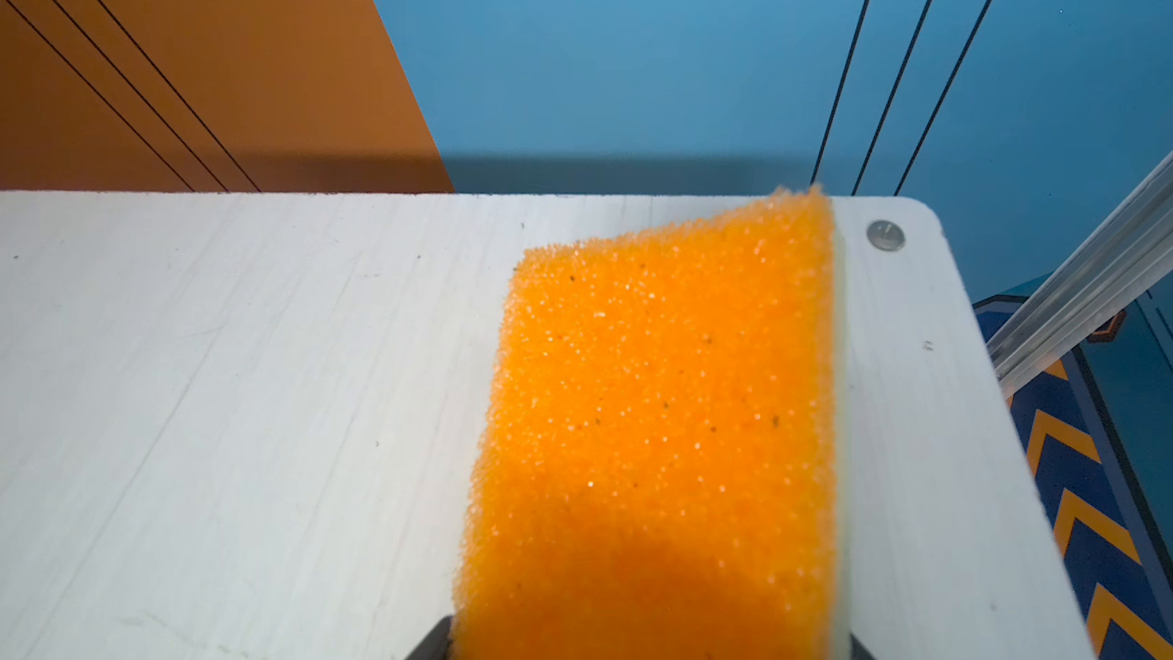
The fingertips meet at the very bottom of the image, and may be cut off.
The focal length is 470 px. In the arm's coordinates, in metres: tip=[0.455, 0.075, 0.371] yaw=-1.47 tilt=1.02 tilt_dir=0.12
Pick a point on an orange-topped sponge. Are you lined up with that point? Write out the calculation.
Orange-topped sponge: pixel (659, 438)
Going straight down, the gripper lands at: (644, 644)
Error right in the picture ~ 0.005 m
Error up in the picture ~ 0.027 m
Picture right, in the arm's axes = (cos(yaw), sin(yaw)) = (cos(-1.47), sin(-1.47)) = (0.101, -0.995)
Picture up, in the arm's axes = (-sin(yaw), cos(yaw)) = (0.995, 0.101)
Move = error right * picture right + error up * picture up = 0.005 * (0.101, -0.995) + 0.027 * (0.995, 0.101) = (0.027, -0.002) m
Goal = tip + move = (0.455, 0.075) + (0.027, -0.002) = (0.482, 0.073) m
Length of the move = sqrt(0.027**2 + (-0.002)**2) = 0.027 m
Lined up (within 0.02 m)? 0.027 >= 0.02, so no
